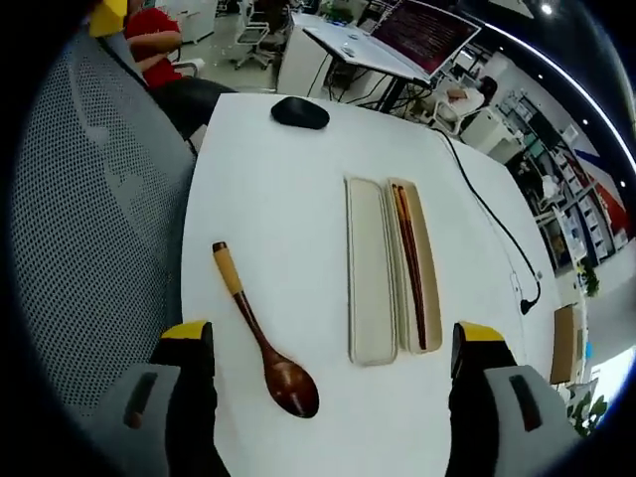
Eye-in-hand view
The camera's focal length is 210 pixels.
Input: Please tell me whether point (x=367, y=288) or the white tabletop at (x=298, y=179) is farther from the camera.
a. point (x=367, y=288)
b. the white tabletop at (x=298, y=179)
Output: b
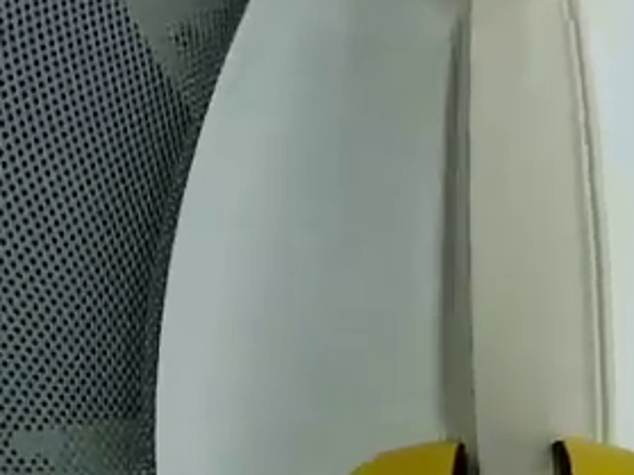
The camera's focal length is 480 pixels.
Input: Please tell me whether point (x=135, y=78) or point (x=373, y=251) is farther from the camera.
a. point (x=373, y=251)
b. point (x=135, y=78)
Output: b
